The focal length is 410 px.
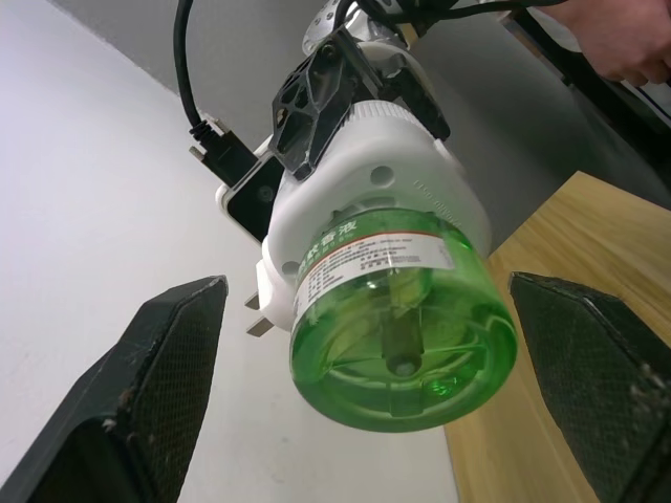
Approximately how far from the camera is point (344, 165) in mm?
101

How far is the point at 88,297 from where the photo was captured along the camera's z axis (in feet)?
1.062

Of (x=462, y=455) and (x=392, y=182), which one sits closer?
(x=392, y=182)

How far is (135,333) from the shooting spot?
6.9 centimetres

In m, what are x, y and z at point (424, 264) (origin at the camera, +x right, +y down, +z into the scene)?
(0.017, 0.003, 0.080)

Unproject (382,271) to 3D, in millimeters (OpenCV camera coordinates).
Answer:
(9, 4, 78)

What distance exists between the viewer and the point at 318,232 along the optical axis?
11.0 cm

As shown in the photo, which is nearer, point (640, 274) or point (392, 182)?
point (392, 182)

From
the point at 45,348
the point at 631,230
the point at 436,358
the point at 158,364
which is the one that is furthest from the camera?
the point at 631,230

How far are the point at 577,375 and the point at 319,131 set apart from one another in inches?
3.35

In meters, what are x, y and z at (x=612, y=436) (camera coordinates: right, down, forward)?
(0.045, 0.030, 0.066)

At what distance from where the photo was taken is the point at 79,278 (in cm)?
33.3

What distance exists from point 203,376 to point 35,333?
0.259 meters

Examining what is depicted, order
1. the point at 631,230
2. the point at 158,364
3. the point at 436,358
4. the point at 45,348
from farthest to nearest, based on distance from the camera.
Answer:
the point at 631,230 > the point at 45,348 > the point at 436,358 > the point at 158,364

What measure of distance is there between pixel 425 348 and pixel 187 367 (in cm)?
4.7

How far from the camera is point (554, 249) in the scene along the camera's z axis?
1.540ft

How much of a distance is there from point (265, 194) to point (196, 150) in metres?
0.035

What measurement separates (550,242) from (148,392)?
1.659 ft

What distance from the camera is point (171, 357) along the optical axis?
0.068 m

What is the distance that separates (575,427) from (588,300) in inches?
0.94

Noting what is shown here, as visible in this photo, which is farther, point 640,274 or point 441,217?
point 640,274

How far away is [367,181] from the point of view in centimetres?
10.2

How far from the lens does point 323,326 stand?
3.18 inches
